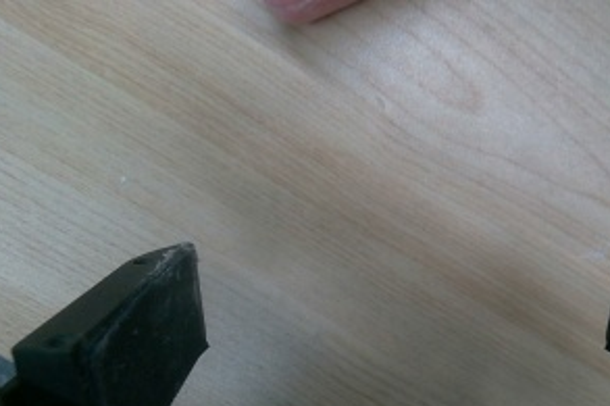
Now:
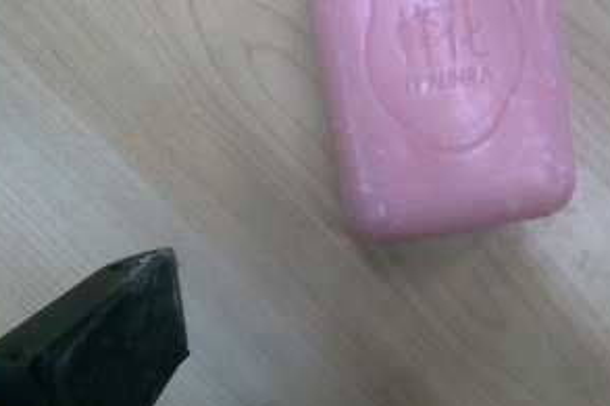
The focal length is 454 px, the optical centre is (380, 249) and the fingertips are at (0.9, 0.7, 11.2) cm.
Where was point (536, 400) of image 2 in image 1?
[537, 180]
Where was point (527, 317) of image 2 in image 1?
[502, 84]
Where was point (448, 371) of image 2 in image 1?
[433, 172]
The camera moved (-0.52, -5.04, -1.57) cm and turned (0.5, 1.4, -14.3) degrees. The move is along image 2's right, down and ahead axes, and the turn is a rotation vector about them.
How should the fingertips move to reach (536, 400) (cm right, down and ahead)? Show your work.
Match in image 1: (537, 180)
Lens distortion: small
Without the rotation = (537, 180) rotated by (-0.5, -1.4, 14.3) degrees = (536, 224)
Parallax in y = 224 - 400 = -176 px
Pixels from centre = 224 - 249 = -25 px
Depth = (focal length * move down - pixels from centre * move ahead) / parallax = (454 * (-5.04) - (-25) * (-1.57)) / (-176) = (-2288.16 - 39.25) / (-176) = -2327.41 / (-176) = 13.2 cm
Right of the camera = (x - centre x) * depth / focal length = (536 - 380) * 13.2 / 454 = 4.5 cm
Down from the camera = (y - centre y) * depth / focal length = (400 - 249) * 13.2 / 454 = 4.4 cm
From the fingertips = (right, down, depth) - fingertips = (4.5, 4.4, 13.2) - (0.9, 0.7, 11.2) = (3.6, 3.7, 2.0) cm
Between the fingers? no
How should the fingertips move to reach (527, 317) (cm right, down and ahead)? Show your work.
Match in image 1: (502, 84)
Lens distortion: small
Without the rotation = (502, 84) rotated by (-0.5, -1.4, 14.3) degrees = (526, 123)
Parallax in y = 123 - 317 = -194 px
Pixels from centre = 123 - 249 = -126 px
Depth = (focal length * move down - pixels from centre * move ahead) / parallax = (454 * (-5.04) - (-126) * (-1.57)) / (-194) = (-2288.16 - 197.82) / (-194) = -2485.98 / (-194) = 12.8 cm
Right of the camera = (x - centre x) * depth / focal length = (527 - 380) * 12.8 / 454 = 4.1 cm
Down from the camera = (y - centre y) * depth / focal length = (317 - 249) * 12.8 / 454 = 1.9 cm
From the fingertips = (right, down, depth) - fingertips = (4.1, 1.9, 12.8) - (0.9, 0.7, 11.2) = (3.2, 1.2, 1.6) cm
Between the fingers? maybe
